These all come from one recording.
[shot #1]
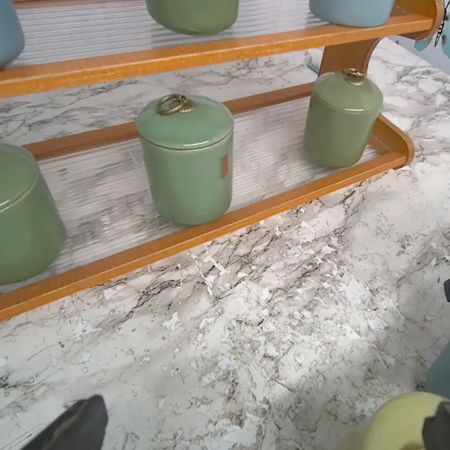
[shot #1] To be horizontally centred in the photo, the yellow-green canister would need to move left.
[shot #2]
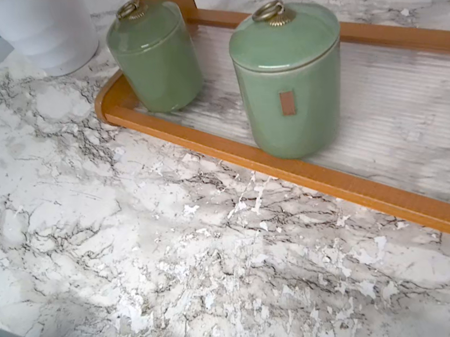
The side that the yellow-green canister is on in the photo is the left.
